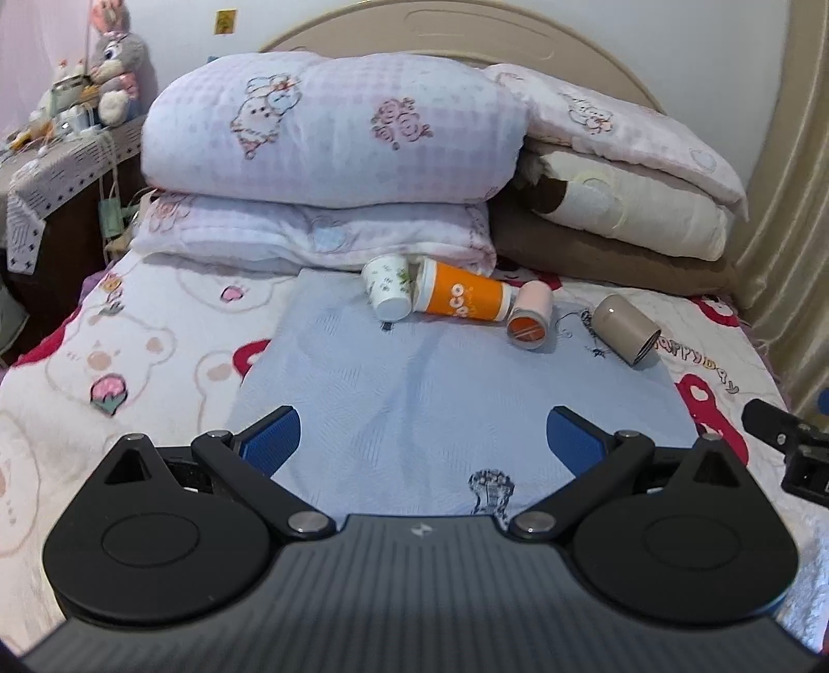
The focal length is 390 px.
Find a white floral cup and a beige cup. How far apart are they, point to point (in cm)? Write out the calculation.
White floral cup: at (385, 290), depth: about 53.4 cm
Beige cup: at (623, 327), depth: about 53.4 cm
Gap across the image: about 36.3 cm
Depth gap = 53.4 - 53.4 = 0.0 cm
Distance = sqrt(gap across the image^2 + depth gap^2) = sqrt(36.3^2 + 0.0^2) = 36.3 cm
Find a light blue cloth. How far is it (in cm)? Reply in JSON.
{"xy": [430, 394], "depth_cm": 46.6}
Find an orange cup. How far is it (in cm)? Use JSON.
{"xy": [462, 299], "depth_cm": 54.3}
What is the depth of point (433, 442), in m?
0.413
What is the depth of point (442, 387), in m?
0.476
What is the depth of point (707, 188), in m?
0.620
